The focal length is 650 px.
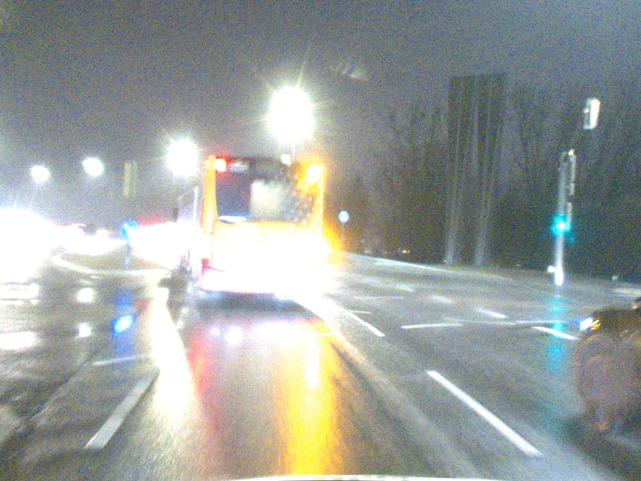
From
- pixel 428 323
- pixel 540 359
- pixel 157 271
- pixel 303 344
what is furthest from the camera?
pixel 157 271

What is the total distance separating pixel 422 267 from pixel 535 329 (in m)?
17.9

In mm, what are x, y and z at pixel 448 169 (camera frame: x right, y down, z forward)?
(8472, -4477, 42818)

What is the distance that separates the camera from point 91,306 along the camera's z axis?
12651mm

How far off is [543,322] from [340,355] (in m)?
6.53

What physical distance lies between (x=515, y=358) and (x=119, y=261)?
15916 mm

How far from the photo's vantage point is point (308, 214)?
13075 millimetres

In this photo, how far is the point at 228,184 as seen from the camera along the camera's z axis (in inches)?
501

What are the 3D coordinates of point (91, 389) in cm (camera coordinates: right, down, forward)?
(-225, 139, 639)

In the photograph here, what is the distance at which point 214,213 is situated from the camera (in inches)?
500

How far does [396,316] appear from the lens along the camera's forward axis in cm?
1344

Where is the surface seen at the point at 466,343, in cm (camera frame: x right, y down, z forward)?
(221, 148, 973)

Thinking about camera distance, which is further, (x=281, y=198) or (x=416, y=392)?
(x=281, y=198)

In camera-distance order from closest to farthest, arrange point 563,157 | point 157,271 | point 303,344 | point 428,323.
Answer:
point 428,323 → point 303,344 → point 157,271 → point 563,157

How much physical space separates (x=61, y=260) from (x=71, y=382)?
20756 millimetres

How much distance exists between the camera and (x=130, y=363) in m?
7.56

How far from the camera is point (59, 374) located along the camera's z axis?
272 inches

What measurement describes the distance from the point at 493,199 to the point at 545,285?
582 inches

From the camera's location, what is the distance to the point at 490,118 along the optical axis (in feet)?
137

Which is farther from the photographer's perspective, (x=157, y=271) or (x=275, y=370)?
(x=157, y=271)

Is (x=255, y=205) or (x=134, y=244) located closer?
(x=255, y=205)

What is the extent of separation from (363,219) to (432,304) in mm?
25597

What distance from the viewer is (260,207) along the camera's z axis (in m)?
12.9
